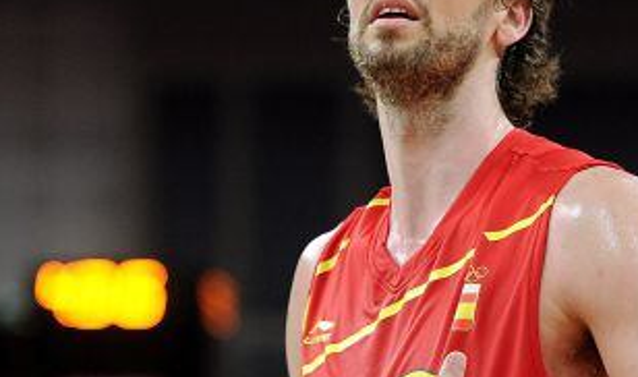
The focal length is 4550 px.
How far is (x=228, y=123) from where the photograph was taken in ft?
140

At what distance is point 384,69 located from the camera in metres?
6.95

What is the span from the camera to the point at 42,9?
134ft

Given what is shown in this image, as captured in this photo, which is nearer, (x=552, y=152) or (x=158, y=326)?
(x=552, y=152)

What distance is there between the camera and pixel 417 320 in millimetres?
6797

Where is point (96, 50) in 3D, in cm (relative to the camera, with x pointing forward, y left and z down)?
(4123, 201, -124)

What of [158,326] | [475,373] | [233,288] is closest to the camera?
[475,373]

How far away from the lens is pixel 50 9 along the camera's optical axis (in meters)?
40.9

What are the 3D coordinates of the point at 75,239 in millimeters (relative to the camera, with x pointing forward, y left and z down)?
(40258, 2148, 449)

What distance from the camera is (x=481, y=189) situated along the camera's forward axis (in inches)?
274

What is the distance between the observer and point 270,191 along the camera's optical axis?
139 ft

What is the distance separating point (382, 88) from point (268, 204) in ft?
116

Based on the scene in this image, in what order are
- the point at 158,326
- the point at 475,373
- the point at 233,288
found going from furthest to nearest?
the point at 233,288, the point at 158,326, the point at 475,373

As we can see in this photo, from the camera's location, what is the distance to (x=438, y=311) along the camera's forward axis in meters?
6.73

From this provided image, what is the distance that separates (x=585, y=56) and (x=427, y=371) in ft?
116

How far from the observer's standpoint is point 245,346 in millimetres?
41247

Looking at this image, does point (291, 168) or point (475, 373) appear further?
point (291, 168)

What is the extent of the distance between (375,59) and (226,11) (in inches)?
1390

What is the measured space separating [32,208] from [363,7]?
110 feet

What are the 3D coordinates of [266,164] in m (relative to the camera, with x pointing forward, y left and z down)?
(42.62, 0.49, -0.22)

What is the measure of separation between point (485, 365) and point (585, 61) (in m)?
35.5

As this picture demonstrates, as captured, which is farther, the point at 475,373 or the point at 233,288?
the point at 233,288

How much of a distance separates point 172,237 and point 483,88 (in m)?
35.0
